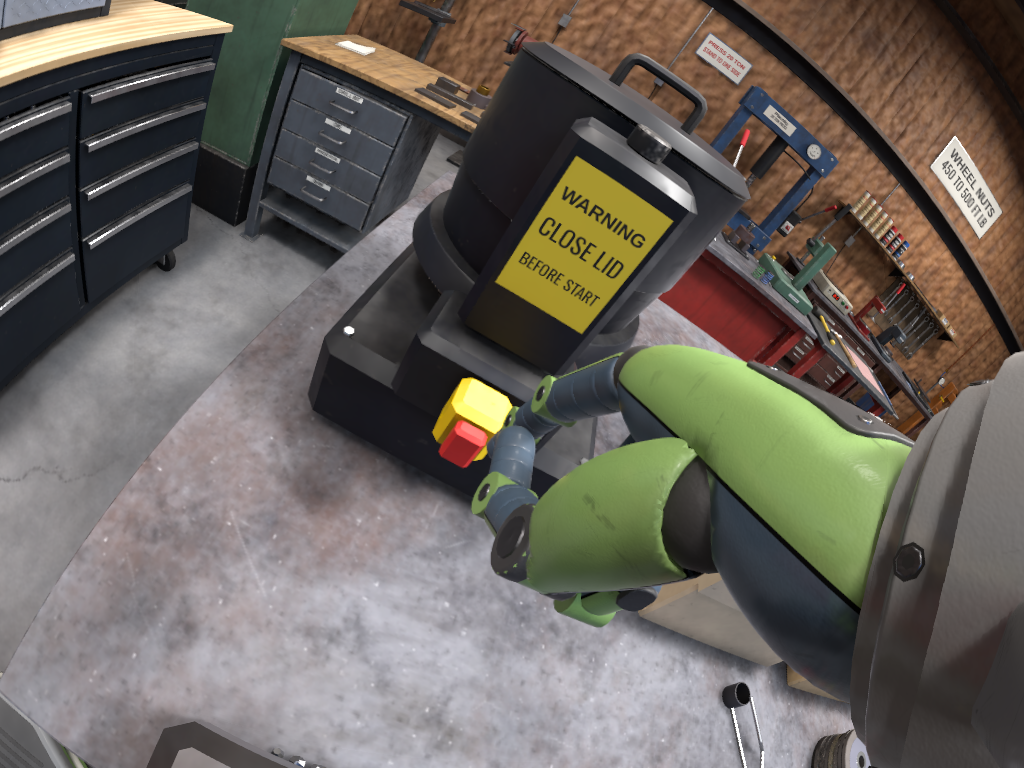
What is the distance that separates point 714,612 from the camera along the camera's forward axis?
48.4cm

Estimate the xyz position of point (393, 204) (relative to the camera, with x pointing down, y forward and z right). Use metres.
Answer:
(-0.746, 1.868, -0.493)

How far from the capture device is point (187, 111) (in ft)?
3.31

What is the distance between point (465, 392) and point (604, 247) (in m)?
0.14

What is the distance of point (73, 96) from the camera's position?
0.61 m

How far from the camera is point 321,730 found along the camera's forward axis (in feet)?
0.97

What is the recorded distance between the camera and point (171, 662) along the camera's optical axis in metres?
0.27

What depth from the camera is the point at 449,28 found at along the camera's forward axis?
3.09 meters

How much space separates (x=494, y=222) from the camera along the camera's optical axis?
407mm

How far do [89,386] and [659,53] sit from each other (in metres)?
3.94

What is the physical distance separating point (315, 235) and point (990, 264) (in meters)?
5.74

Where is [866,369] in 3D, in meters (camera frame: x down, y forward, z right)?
(-0.087, 2.344, 2.122)

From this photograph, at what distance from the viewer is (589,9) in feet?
9.25

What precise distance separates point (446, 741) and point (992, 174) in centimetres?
544.9

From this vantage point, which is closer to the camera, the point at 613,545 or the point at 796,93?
the point at 613,545

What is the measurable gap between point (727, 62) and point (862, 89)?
1.18 metres

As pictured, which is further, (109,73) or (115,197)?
(115,197)

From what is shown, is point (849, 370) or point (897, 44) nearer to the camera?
point (849, 370)

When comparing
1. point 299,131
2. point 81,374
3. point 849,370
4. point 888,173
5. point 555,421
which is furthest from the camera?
point 888,173

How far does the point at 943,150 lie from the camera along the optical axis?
2.60 m

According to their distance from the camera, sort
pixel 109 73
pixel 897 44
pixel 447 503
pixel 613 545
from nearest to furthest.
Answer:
pixel 613 545
pixel 447 503
pixel 109 73
pixel 897 44

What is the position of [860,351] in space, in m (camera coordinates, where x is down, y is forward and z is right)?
(-0.270, 3.276, 2.898)

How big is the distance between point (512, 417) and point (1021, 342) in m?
6.66
